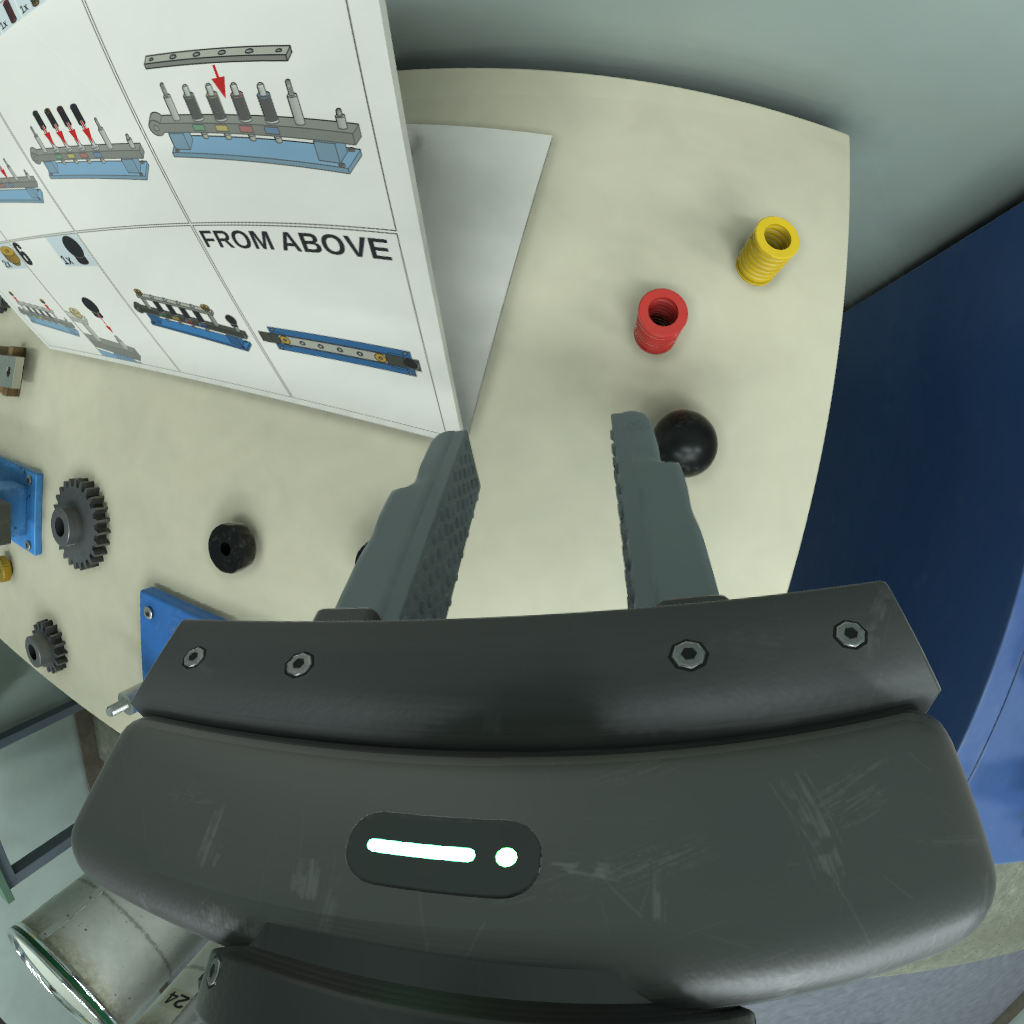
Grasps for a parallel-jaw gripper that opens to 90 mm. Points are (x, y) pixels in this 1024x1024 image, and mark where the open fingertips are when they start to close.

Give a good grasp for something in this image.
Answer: [[36, 614], [65, 678]]

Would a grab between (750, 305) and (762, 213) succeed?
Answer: Yes

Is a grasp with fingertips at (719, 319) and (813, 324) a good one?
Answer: No

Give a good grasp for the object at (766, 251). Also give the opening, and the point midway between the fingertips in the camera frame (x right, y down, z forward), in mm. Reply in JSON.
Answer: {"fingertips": [[727, 233], [794, 285]], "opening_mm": 44, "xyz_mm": [130, -132, 234]}

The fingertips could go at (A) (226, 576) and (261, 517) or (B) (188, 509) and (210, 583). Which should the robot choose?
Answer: A

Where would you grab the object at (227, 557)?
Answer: [[232, 504], [251, 584]]

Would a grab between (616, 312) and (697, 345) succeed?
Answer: Yes

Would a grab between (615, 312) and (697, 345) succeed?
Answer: Yes

